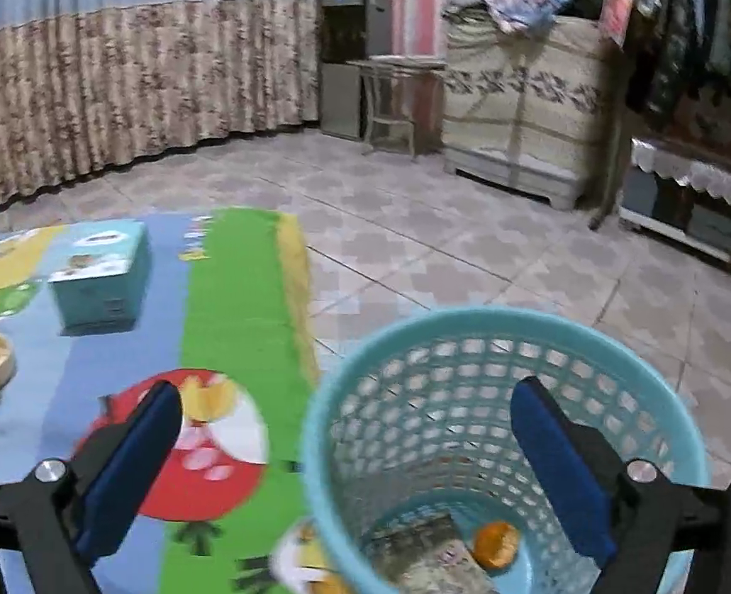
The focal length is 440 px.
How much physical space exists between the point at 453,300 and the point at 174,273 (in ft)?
3.12

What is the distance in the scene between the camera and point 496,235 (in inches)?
62.82

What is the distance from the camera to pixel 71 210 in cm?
171.6

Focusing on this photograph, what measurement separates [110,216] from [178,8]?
4.448 feet

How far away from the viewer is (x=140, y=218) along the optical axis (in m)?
0.49

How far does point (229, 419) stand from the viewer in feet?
0.83

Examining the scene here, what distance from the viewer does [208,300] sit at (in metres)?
0.35

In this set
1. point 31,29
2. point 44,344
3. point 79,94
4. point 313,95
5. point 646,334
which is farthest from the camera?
point 313,95

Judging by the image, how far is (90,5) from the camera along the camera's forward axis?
62.10 inches

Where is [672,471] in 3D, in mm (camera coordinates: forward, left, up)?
(218, -202, -119)

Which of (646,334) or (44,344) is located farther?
(646,334)

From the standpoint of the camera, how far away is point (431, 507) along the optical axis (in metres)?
0.42

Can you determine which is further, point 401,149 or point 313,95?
point 313,95

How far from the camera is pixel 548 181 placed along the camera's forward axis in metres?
1.83

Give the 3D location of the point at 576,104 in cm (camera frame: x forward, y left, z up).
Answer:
(156.9, -91.2, 79.2)

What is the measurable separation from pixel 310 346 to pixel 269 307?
4.6 cm

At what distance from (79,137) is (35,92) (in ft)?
1.25

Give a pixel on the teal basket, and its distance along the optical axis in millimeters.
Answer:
[484, 337], 329 millimeters
